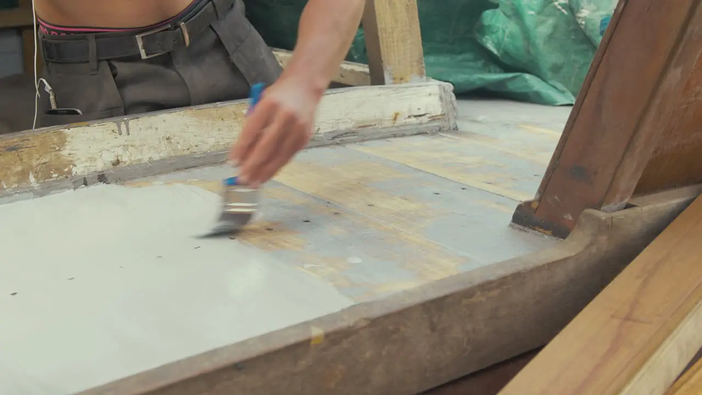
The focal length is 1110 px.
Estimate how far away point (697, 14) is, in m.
1.32
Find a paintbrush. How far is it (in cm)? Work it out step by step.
Location: (238, 192)
Edge pixels: (230, 234), (260, 84)
Size in pixels = sqrt((260 - 230)^2 + (234 - 84)^2) = 153 px
True size ≈ 19.6 cm
Distance = focal length * true size / size in pixels = 1110 * 19.6 / 153 = 142.2 cm
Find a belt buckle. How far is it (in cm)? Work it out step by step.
Location: (156, 31)
Edge pixels: (137, 46), (187, 30)
Size in pixels = sqrt((187 - 137)^2 + (46 - 30)^2) = 52 px
True size ≈ 8.6 cm
Distance = focal length * true size / size in pixels = 1110 * 8.6 / 52 = 183.6 cm
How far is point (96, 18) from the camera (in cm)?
181.0
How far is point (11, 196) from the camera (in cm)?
154.8
